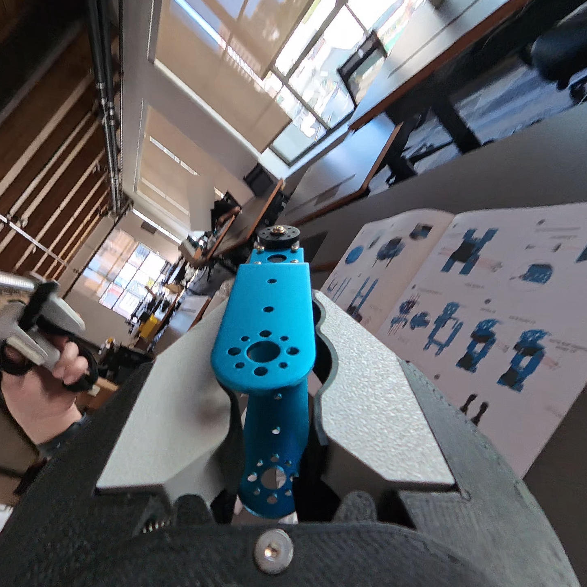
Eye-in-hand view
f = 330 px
Distance of point (x=272, y=132) from the lens (m)? No need to be exact. Number only.
5.1
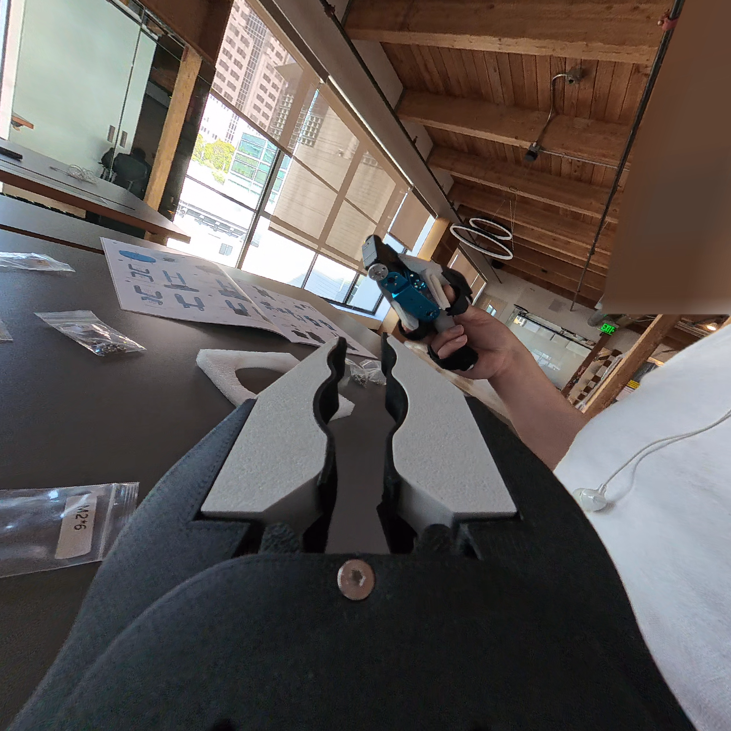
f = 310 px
Distance of point (x=378, y=6) from the lens (m)? No need to be exact. Number only.
2.9
